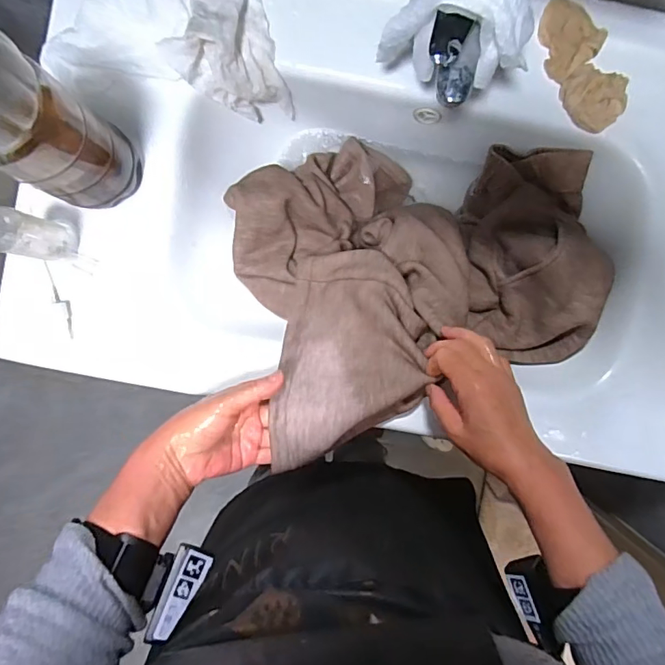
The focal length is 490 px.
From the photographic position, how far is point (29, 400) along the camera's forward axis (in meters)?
1.322

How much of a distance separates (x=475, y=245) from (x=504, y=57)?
0.216 metres

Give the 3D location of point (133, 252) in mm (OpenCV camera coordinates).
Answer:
(-205, -84, 520)

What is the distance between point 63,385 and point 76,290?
88.8cm

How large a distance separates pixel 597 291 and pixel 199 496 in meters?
1.119

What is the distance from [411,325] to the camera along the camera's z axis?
49.2cm

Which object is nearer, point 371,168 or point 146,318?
point 146,318

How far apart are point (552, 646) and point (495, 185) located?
47.6 cm

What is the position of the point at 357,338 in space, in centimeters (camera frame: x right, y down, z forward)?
(2.7, 0.6, 50.5)

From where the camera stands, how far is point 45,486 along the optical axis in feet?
4.382

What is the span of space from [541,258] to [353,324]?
211 mm

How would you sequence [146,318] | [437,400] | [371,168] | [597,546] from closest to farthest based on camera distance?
[597,546] → [437,400] → [146,318] → [371,168]

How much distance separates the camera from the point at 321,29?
0.497 metres

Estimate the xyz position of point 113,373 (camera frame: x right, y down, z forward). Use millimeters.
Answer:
(-222, 42, 518)

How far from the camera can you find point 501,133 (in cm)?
56.1

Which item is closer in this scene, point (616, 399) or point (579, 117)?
point (579, 117)

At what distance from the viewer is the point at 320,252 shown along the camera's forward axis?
23.06 inches

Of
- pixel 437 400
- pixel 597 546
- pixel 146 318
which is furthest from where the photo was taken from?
pixel 146 318

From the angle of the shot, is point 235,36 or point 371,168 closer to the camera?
point 235,36

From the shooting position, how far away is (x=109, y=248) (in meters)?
0.522

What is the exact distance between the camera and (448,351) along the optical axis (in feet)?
1.443

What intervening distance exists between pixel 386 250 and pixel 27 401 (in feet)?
3.885

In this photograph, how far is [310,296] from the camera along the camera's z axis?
0.533m
